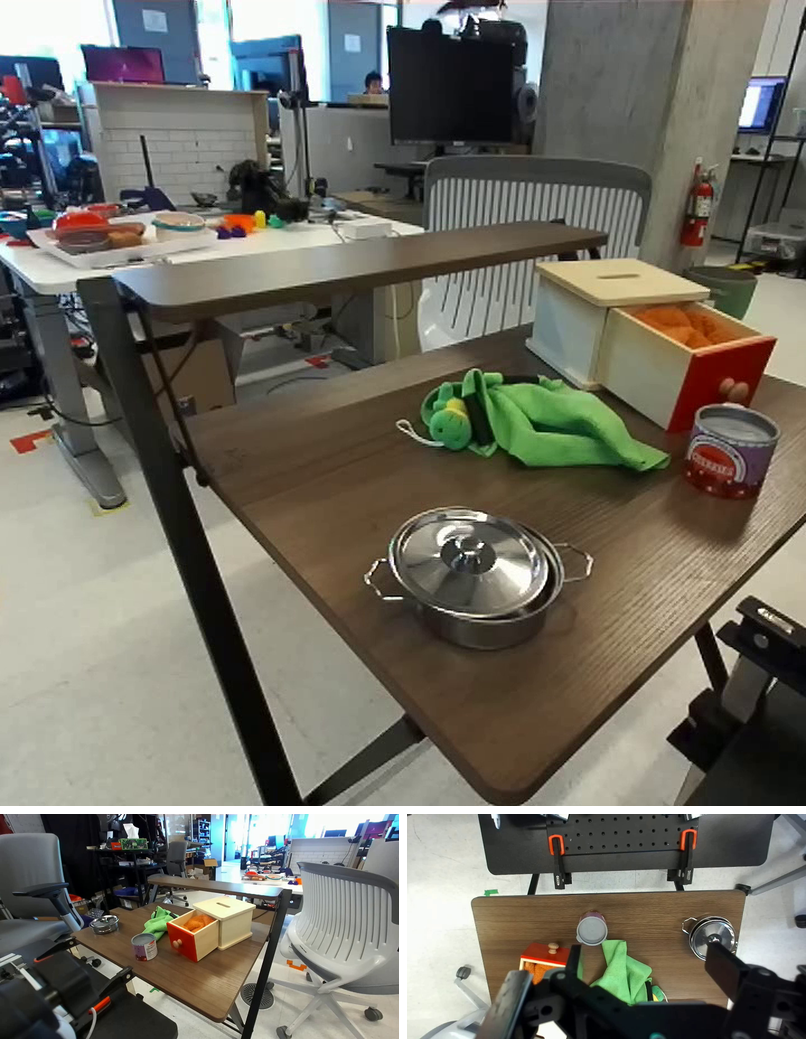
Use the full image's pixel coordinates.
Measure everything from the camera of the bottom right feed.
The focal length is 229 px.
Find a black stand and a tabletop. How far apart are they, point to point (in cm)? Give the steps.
Black stand: at (625, 863), depth ≈ 50.4 cm
Tabletop: at (531, 920), depth ≈ 53.9 cm
Offset across the image ≈ 24.9 cm
Depth offset = 53.9 − 50.4 = 3.5 cm
Straight-line distance = √(offset across the image² + depth offset²) = √(24.9² + 3.5²) = 25.1 cm
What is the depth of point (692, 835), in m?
0.468
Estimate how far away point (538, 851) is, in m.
0.496
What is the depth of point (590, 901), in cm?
53.3
